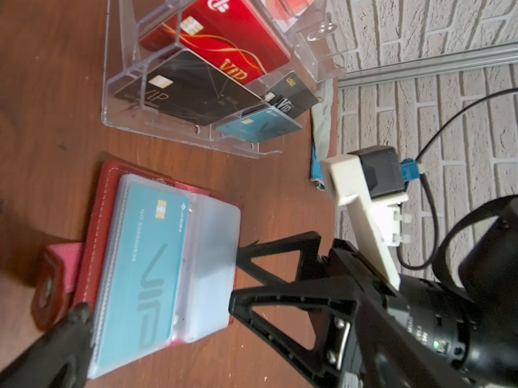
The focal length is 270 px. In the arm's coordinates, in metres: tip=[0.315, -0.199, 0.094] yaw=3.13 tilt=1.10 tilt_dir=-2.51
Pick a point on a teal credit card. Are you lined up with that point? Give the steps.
Teal credit card: at (138, 301)
Going straight down, the gripper lands at: (95, 277)
Error right in the image ≈ 0.025 m
Error up in the image ≈ -0.018 m
Image right, in the arm's axes = (cos(yaw), sin(yaw)) = (cos(3.13), sin(3.13)) = (-1.000, 0.012)
Image up, in the arm's axes = (-sin(yaw), cos(yaw)) = (-0.012, -1.000)
Move = error right * image right + error up * image up = 0.025 * (-1.000, 0.012) + (-0.018) * (-0.012, -1.000) = (-0.025, 0.018) m
Target = tip + move = (0.315, -0.199) + (-0.025, 0.018) = (0.290, -0.181) m
Length of the move = sqrt((-0.025)^2 + 0.018^2) = 0.031 m
Lined up (within 0.02 m)? 0.031 >= 0.02, so no
